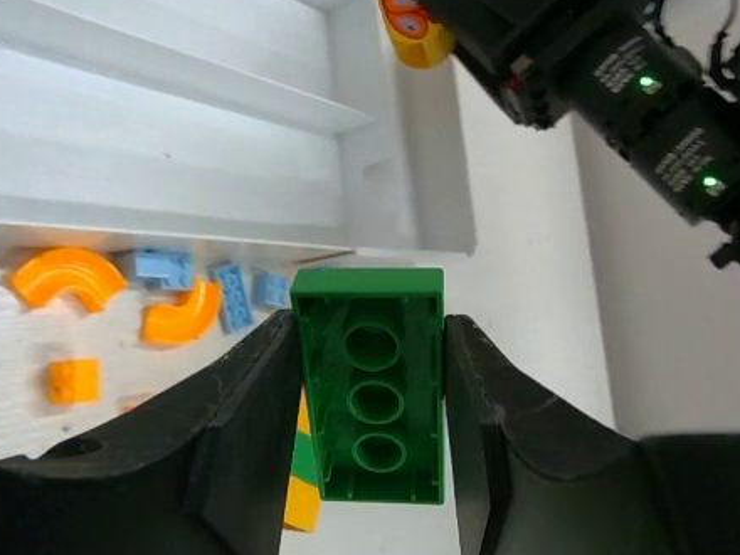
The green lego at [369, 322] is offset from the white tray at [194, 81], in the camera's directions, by 90mm right, 93mm down and 163mm back.
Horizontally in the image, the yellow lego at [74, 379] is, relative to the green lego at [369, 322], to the left.
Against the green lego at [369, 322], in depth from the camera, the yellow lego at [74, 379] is farther.
